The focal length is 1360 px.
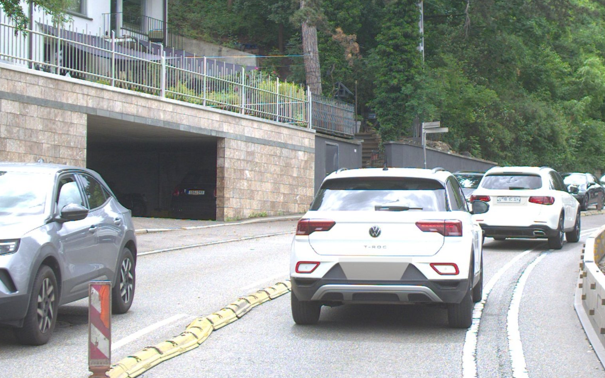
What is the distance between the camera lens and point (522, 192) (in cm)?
2602

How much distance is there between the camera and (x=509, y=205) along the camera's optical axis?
26.1 metres

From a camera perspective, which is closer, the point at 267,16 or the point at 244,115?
the point at 244,115

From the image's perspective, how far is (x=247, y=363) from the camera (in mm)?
10870

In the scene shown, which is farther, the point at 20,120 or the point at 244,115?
the point at 244,115

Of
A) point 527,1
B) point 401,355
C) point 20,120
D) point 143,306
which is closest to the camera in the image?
point 401,355

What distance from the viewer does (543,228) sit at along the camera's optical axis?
2586cm

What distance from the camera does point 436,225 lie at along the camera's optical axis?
1233 centimetres

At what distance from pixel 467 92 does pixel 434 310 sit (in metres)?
39.7

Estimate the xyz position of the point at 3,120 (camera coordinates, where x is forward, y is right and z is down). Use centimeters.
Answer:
(2633, -578, -132)

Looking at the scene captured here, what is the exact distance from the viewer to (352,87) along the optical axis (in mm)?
47612

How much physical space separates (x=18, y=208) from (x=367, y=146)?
29884 mm

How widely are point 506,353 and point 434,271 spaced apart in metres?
1.03

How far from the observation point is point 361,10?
4942cm

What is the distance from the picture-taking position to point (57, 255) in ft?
38.2

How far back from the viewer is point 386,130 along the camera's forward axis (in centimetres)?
5025

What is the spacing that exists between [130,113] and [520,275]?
42.6 feet

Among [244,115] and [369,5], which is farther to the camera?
[369,5]

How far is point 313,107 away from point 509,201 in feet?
47.5

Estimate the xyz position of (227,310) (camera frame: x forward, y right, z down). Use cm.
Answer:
(1461, -80, 130)

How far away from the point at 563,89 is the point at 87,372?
56.5 meters

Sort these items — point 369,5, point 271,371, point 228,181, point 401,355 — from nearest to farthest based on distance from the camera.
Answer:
point 271,371 → point 401,355 → point 228,181 → point 369,5

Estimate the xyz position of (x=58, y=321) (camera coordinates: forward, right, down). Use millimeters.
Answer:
(11744, -2105, 1142)
